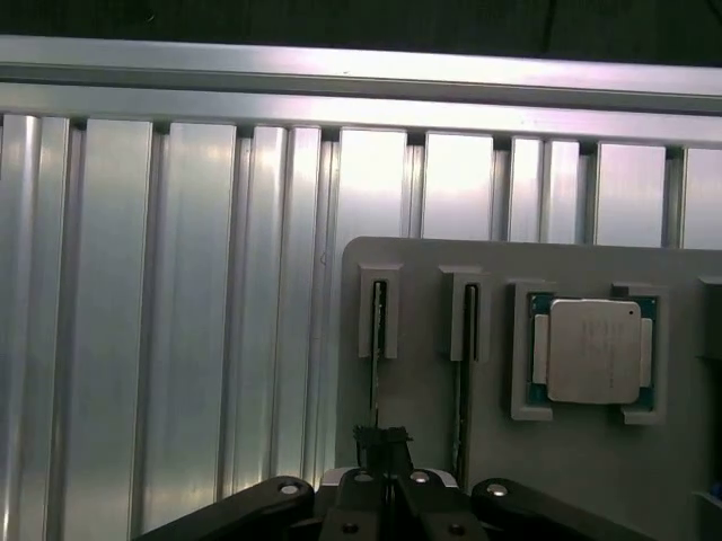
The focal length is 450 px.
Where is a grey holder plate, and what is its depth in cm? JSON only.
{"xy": [627, 464], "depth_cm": 19.4}
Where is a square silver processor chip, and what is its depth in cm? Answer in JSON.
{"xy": [595, 335], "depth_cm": 18.1}
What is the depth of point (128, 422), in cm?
20.5
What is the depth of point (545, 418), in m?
0.18
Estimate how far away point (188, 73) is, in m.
0.21
